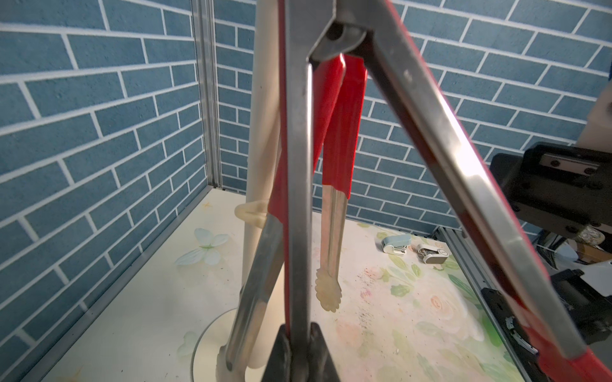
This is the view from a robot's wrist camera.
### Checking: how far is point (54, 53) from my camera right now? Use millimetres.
240 mm

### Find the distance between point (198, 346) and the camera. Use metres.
0.321 m

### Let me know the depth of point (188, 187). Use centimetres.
57.5 cm

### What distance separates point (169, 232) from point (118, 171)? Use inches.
6.8 in

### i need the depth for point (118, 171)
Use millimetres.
353 mm

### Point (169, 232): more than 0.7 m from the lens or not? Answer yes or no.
No

